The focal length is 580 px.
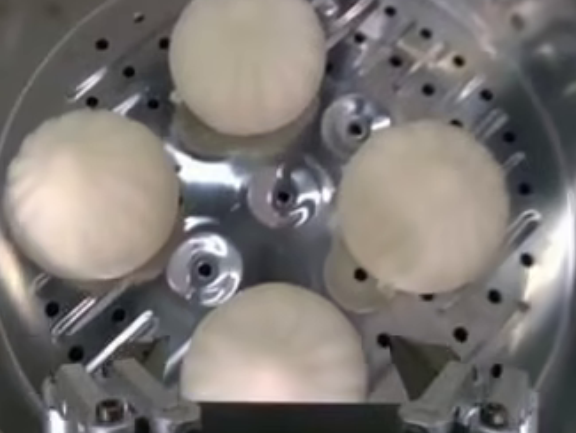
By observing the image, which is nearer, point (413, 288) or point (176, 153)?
point (413, 288)

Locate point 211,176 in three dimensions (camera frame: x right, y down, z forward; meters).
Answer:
(-0.038, -0.020, 0.285)

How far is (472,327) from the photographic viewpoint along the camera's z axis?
0.270 metres

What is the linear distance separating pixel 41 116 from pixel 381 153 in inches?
6.70

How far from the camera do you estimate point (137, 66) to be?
0.982ft

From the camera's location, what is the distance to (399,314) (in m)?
0.272

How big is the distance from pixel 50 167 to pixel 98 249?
0.039 meters

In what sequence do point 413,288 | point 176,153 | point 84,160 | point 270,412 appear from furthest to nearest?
point 176,153, point 413,288, point 84,160, point 270,412

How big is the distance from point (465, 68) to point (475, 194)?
96 millimetres

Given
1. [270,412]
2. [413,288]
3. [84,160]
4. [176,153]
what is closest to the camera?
[270,412]

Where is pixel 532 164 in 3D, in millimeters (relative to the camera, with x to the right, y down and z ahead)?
(120, -26, 292)

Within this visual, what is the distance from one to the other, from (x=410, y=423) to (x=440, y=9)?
0.238m

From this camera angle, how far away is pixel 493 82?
30.3 centimetres

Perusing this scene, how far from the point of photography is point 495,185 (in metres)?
0.248

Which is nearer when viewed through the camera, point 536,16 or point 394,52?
point 536,16

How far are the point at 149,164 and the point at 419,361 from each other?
0.439 ft

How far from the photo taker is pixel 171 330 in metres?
0.263

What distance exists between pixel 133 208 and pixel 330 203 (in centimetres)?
9.6

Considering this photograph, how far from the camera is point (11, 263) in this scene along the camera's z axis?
260 mm

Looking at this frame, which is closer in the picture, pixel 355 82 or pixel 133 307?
pixel 133 307

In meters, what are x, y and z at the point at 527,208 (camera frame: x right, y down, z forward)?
(0.116, -0.004, 0.288)

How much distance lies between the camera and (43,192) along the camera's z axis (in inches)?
9.16

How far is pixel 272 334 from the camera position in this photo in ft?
0.717
